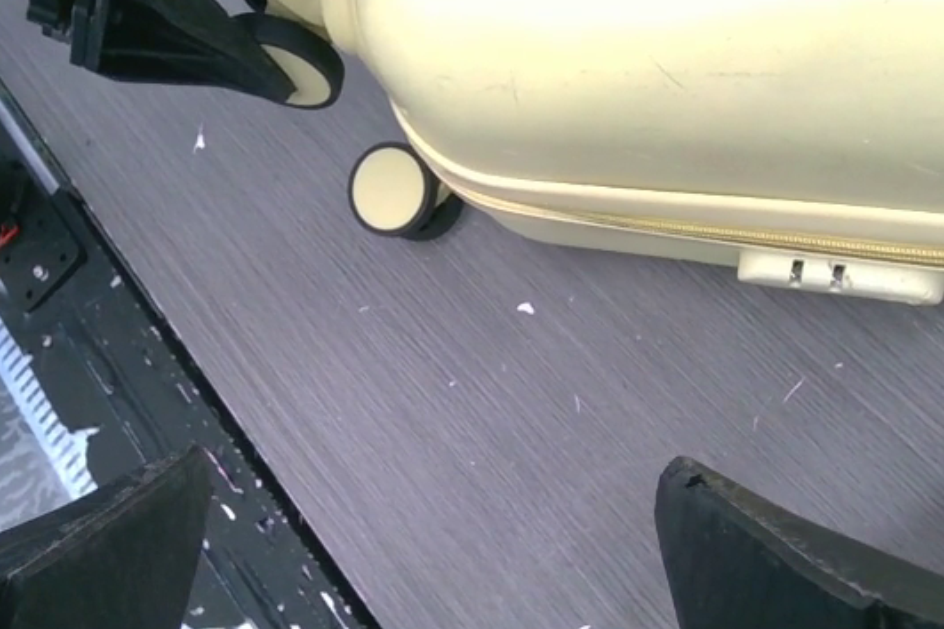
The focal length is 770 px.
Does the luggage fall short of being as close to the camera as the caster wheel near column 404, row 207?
No.
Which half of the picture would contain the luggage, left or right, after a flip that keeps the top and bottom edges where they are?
Left.
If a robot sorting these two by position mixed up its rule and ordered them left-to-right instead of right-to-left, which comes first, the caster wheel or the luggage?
The caster wheel.
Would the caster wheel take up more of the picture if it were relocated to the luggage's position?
Yes.
